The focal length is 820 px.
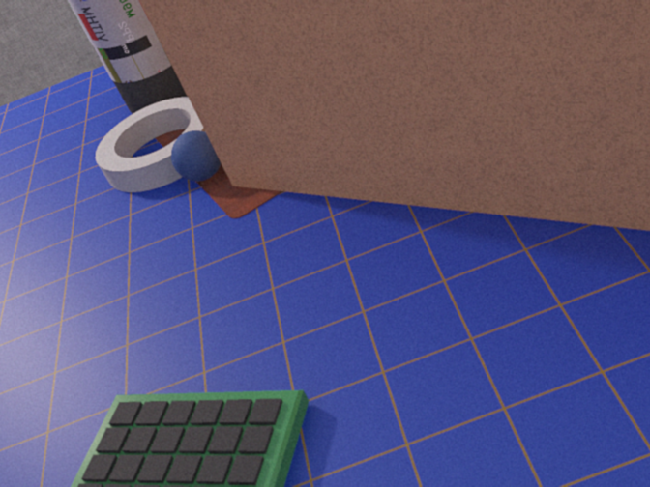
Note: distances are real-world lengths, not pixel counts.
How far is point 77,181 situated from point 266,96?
282 millimetres

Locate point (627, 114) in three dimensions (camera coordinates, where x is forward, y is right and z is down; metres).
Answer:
(0.443, 0.164, -0.070)

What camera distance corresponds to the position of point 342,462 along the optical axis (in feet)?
1.446

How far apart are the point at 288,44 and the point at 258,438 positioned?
253 millimetres

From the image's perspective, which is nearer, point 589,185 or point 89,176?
point 589,185

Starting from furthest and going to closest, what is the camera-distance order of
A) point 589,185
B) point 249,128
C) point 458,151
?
point 249,128 → point 458,151 → point 589,185

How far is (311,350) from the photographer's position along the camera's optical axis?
1.679 ft

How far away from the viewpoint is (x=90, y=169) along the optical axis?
0.795 meters

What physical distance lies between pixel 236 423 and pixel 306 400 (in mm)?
42

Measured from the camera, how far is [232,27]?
553mm

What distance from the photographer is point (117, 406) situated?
0.507m

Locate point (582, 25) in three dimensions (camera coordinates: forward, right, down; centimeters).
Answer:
(42.0, 13.3, -11.2)

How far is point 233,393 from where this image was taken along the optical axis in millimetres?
486

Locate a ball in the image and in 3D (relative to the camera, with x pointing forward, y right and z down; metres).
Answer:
(194,156), at (0.677, -0.107, -0.072)

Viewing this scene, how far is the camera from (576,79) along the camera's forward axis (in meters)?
0.444

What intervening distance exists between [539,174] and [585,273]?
0.223ft

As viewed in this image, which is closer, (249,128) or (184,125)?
(249,128)

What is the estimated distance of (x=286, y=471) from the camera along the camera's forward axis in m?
0.444
